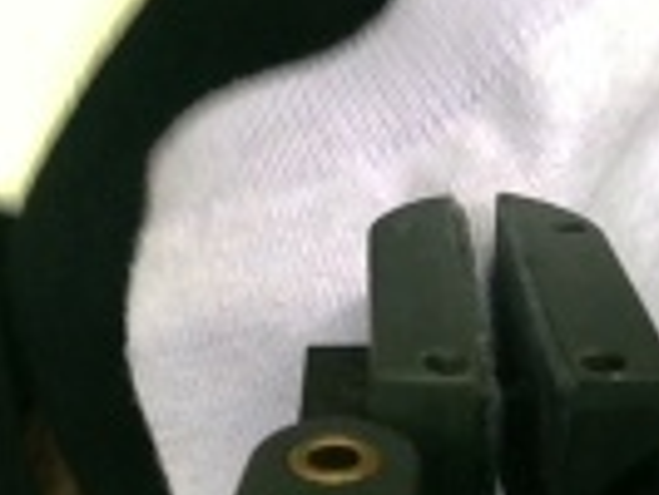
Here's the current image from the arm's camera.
The camera is separated from point (468, 141) by 12.4 centimeters.
The z-distance from the camera to point (22, 294) is 14.6 centimeters.
The distance from the camera to point (37, 47) is 15.2 centimeters.
The estimated depth of point (210, 259) from the camera is 12.9 centimeters.
